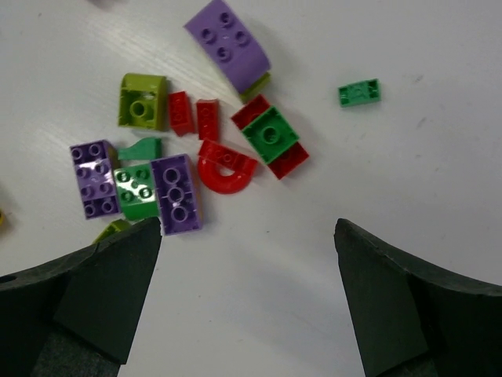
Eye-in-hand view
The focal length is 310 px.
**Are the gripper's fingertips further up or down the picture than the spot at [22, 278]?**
up

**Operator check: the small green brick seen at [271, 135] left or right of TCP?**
right

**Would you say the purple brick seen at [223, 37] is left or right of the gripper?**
left

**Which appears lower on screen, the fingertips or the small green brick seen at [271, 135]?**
the fingertips

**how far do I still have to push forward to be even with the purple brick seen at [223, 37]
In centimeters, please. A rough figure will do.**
13

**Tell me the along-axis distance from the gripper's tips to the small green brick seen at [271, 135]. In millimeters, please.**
98

